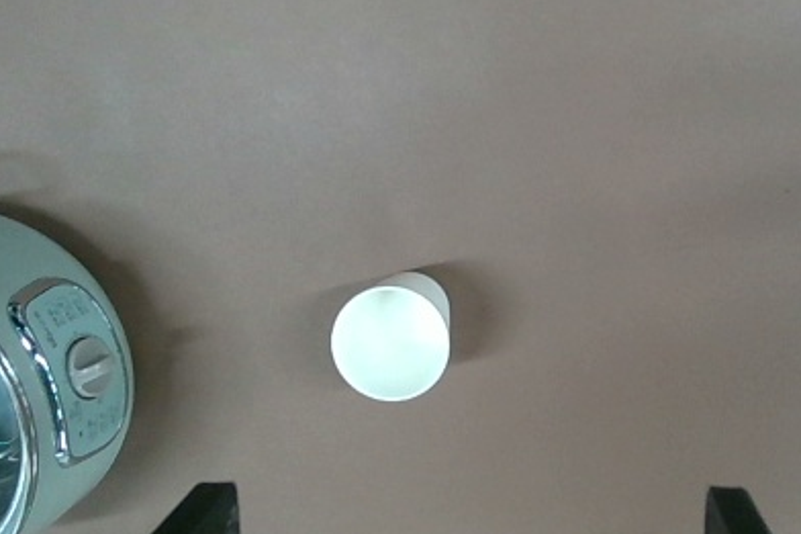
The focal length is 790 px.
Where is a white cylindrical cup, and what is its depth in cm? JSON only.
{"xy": [389, 338], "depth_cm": 51.0}
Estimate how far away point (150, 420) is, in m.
0.613
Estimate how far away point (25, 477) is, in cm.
48.0
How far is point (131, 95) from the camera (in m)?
0.566
